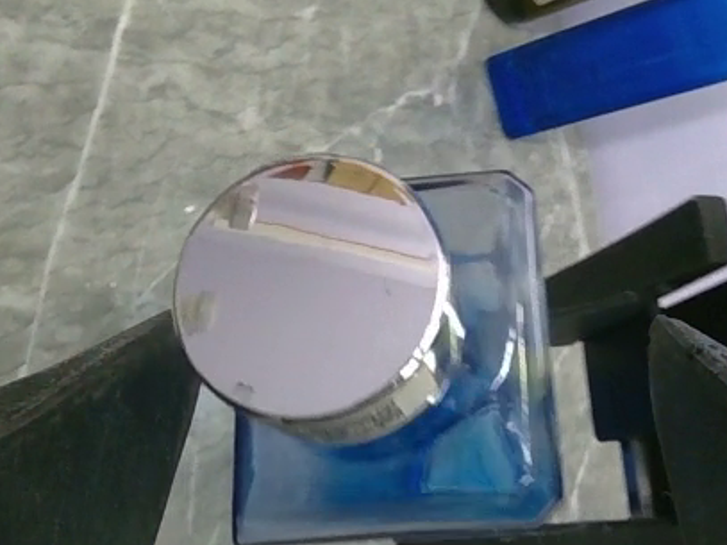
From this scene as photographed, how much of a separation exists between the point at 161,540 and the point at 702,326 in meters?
0.22

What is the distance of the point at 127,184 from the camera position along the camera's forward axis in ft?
1.06

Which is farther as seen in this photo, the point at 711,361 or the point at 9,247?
the point at 9,247

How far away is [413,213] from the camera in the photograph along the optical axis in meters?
0.10

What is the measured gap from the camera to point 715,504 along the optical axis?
107mm

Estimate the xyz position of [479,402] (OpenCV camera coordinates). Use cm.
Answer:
(1.9, 2.1, 12.1)

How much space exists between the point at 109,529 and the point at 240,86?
283 millimetres

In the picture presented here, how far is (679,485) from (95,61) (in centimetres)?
27.8

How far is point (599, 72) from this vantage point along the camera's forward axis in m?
0.48

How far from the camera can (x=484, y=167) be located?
508mm

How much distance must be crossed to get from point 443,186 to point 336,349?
0.165 ft

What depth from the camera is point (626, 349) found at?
0.26 metres

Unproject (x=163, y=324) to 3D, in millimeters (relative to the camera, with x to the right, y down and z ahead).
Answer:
(-34, 9, 141)

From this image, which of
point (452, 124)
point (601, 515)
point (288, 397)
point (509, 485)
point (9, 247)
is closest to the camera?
point (288, 397)

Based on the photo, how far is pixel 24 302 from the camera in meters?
0.29

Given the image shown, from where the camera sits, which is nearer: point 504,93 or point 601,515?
point 504,93

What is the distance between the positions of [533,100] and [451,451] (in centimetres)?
43.3

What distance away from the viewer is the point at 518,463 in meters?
0.12

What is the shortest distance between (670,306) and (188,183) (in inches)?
8.16

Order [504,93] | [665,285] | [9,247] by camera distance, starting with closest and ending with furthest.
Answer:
1. [665,285]
2. [9,247]
3. [504,93]

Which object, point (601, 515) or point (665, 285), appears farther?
point (601, 515)

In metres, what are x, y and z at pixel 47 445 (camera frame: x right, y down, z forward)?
(-0.038, 0.021, 0.099)

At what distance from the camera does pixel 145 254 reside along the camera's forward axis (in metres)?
0.32
